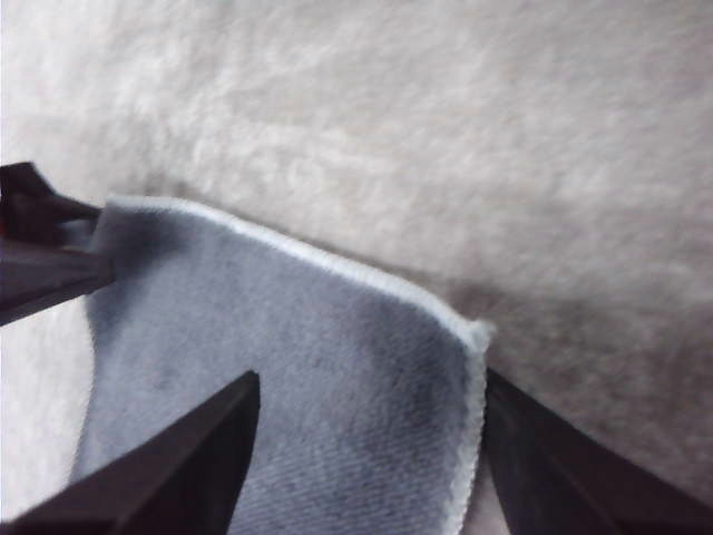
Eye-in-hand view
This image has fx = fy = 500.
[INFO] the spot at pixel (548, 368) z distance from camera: 11.6cm
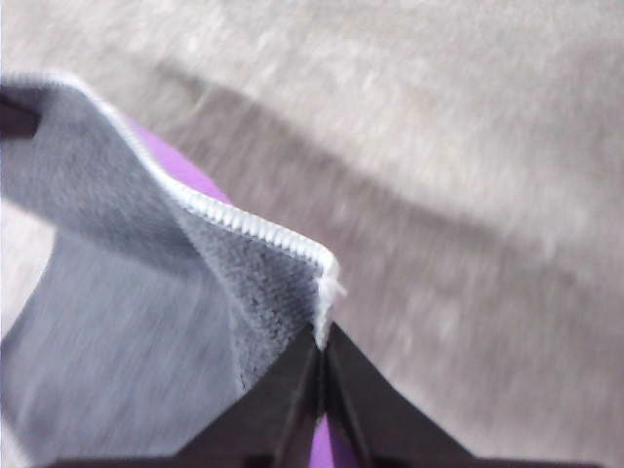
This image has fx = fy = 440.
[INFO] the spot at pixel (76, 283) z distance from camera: 25.4cm
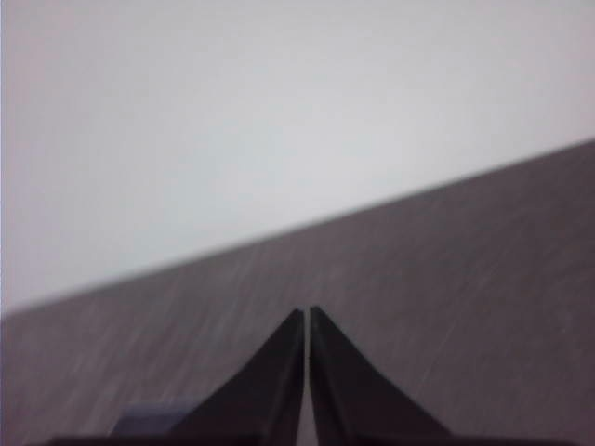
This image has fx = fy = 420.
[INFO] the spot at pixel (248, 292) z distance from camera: 68.6cm
